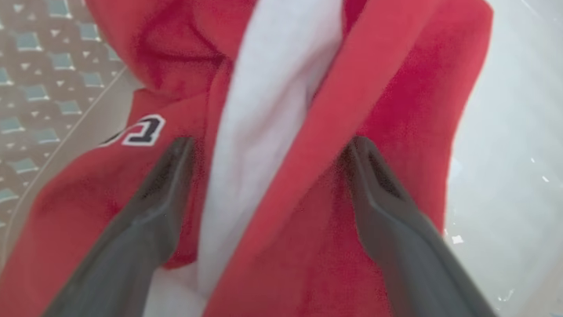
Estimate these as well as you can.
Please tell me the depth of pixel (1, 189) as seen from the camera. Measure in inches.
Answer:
4.6 in, roughly.
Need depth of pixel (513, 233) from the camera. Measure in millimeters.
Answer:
That's 180 mm.
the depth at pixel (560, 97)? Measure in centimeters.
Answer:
18.1 cm.
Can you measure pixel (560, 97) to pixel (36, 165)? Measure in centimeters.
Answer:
It comes to 22.9 cm.
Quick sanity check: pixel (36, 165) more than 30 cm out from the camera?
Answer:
no
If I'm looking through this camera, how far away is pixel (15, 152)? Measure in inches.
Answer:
The depth is 4.6 in.
